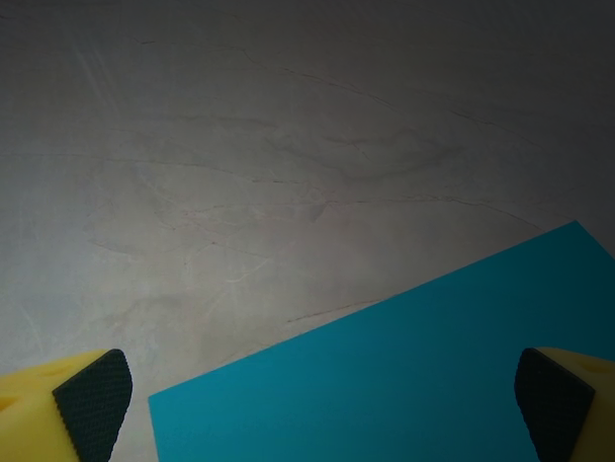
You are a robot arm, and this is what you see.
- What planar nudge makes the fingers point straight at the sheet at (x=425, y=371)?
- right: 37 millimetres, down: 37 millimetres
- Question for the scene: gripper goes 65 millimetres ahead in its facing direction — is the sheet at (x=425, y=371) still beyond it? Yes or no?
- no
